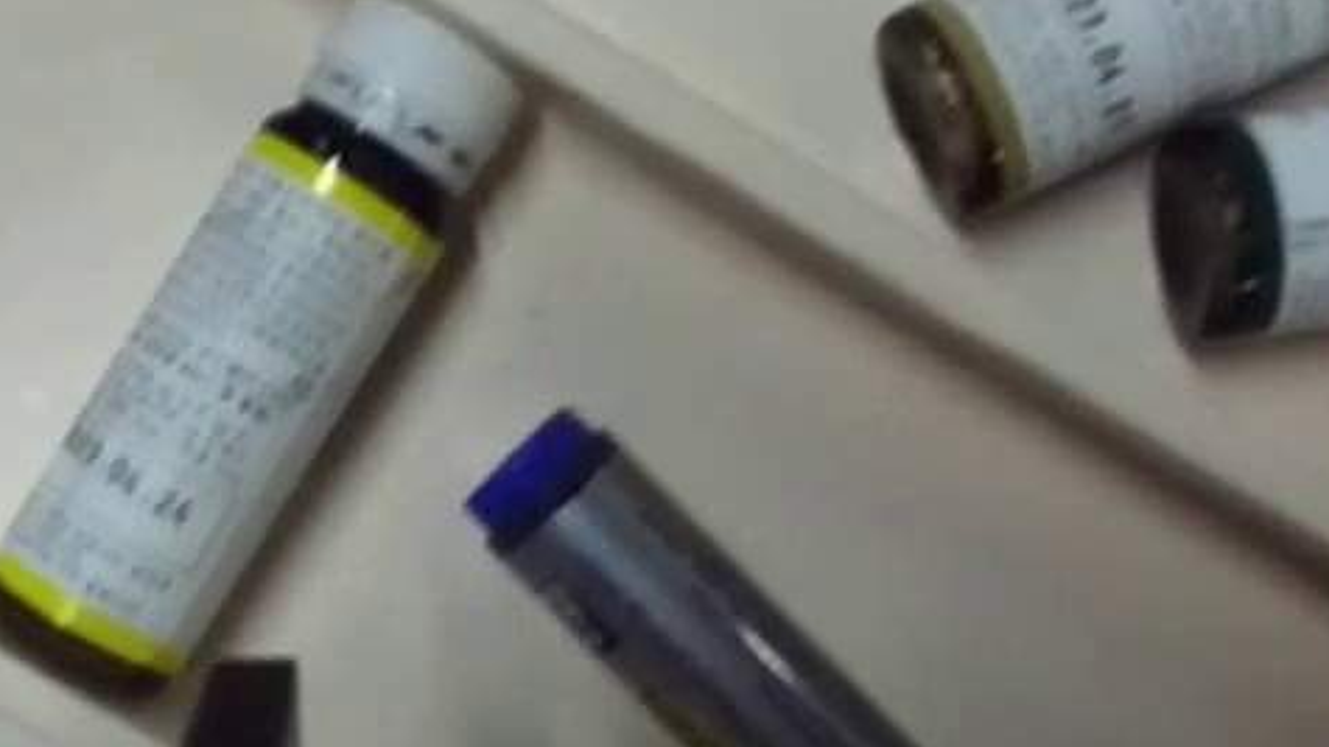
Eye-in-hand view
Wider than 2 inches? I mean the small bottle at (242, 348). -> No
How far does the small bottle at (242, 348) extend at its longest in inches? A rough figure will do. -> 3
